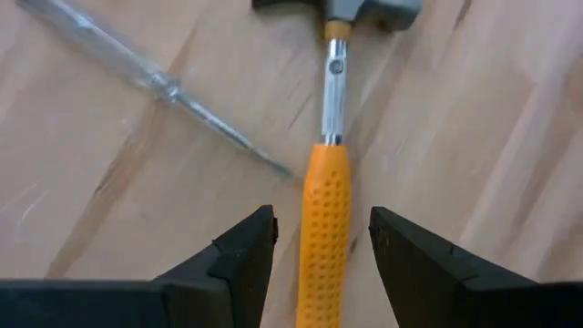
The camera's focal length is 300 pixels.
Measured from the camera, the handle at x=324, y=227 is 0.129 metres away.
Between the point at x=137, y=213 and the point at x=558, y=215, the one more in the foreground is the point at x=137, y=213.
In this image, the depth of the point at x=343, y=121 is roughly 0.145 metres.
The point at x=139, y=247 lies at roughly 0.127 metres from the camera.
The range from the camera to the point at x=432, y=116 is 0.156 metres.
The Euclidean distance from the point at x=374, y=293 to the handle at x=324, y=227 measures 0.054 metres.
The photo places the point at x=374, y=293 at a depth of 0.153 metres.
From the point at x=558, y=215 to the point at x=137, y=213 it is 0.236 metres.
